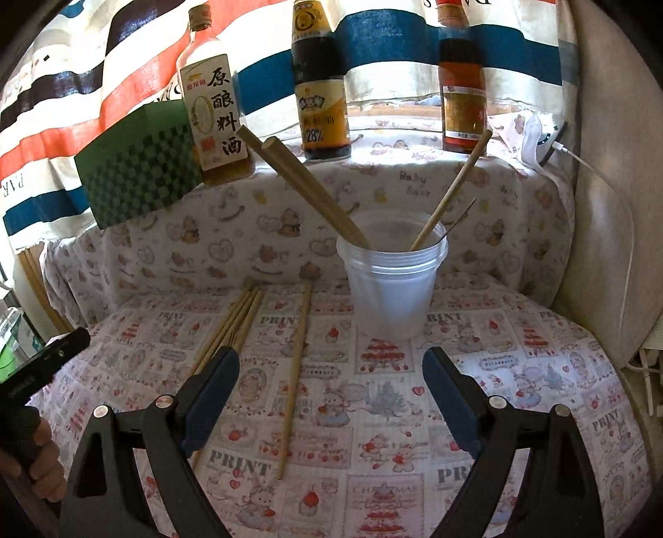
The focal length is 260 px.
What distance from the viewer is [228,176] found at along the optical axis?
0.270 m

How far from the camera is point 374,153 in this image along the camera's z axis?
0.280 meters

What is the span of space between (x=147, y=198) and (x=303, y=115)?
0.212 m

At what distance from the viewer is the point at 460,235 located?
282 mm

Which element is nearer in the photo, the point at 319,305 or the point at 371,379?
the point at 371,379

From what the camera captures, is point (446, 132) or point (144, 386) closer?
point (144, 386)

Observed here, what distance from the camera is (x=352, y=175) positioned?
25.1cm

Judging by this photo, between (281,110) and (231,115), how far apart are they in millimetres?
71

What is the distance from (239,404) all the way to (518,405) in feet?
0.807

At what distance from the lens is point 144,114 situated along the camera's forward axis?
0.576 ft

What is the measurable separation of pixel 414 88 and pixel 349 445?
32.7cm

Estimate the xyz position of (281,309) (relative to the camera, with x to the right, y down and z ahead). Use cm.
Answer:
(-5.9, 3.6, 29.8)

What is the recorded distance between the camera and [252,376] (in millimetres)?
222

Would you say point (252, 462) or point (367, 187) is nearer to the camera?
point (252, 462)

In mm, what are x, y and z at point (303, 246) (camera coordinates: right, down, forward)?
(-34, -39, 302)

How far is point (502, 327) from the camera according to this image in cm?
22.8

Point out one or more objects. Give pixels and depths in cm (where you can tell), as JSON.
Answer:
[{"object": "translucent plastic cup", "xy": [392, 273], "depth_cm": 18.4}, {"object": "white cable", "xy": [614, 188]}, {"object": "single chopstick", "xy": [295, 373], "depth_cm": 22.2}]

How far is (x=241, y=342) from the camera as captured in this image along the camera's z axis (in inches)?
10.08
